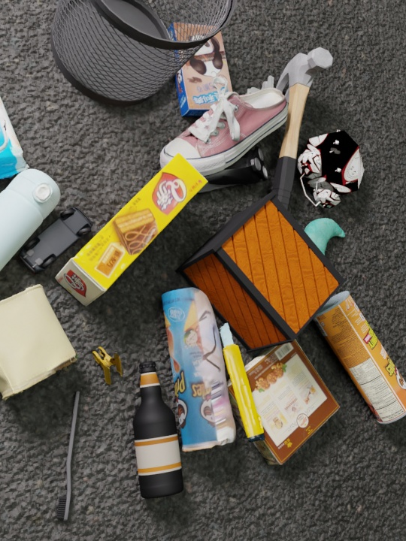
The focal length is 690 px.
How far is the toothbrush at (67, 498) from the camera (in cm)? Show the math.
Edges: (79, 391), (59, 520)
Real span across the view ≈ 17.4 cm
Span in the image = √((79 − 59)² + (520 − 391)²) = 131 px
Distance from the camera = focal length × real span / span in the image = 690 × 17.4 / 131 = 91.6 cm
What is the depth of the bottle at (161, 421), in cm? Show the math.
Edges: (147, 361), (162, 497)
Real span across the view ≈ 18.9 cm
Span in the image = √((162 − 147)² + (497 − 361)²) = 137 px
Distance from the camera = focal length × real span / span in the image = 690 × 18.9 / 137 = 95.2 cm
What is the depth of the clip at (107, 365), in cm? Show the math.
Edges: (95, 349), (111, 383)
Real span across the view ≈ 5.3 cm
Span in the image = √((111 − 95)² + (383 − 349)²) = 38 px
Distance from the camera = focal length × real span / span in the image = 690 × 5.3 / 38 = 96.2 cm
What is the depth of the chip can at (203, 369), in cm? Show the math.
Edges: (183, 287), (210, 448)
Real span across the view ≈ 23.5 cm
Span in the image = √((210 − 183)² + (448 − 287)²) = 163 px
Distance from the camera = focal length × real span / span in the image = 690 × 23.5 / 163 = 99.5 cm
